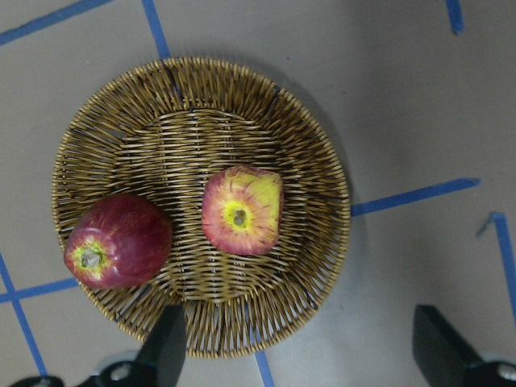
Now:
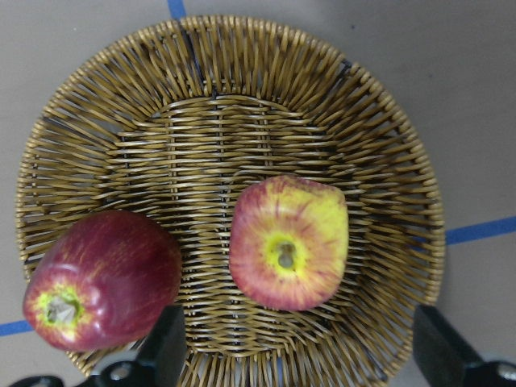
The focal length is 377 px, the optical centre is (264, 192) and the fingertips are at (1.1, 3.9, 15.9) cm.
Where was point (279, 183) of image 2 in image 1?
[234, 170]
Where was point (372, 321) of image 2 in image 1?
[308, 269]
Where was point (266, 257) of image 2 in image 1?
[226, 219]
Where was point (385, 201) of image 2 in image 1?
[314, 183]
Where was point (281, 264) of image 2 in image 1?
[236, 223]
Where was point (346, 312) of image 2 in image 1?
[292, 265]
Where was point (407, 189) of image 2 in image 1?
[325, 173]
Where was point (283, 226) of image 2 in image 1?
[235, 197]
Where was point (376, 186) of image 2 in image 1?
[307, 172]
